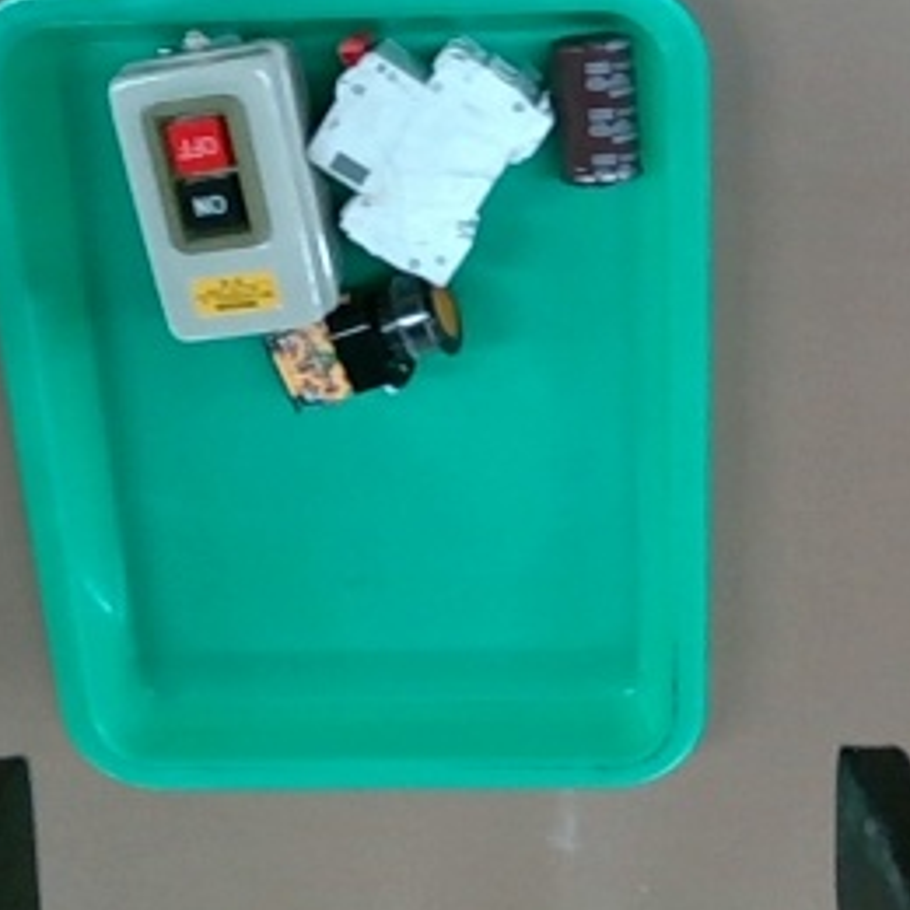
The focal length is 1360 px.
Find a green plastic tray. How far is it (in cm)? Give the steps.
Location: (435, 582)
Edges: (8, 378), (708, 378)
Apparent size = 708 - 8 = 700 px
Actual size ≈ 26.2 cm
Depth = focal length * actual size / apparent size = 1360 * 26.2 / 700 = 50.9 cm
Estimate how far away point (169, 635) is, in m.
0.577
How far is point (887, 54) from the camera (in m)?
0.489
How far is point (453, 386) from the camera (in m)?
0.534
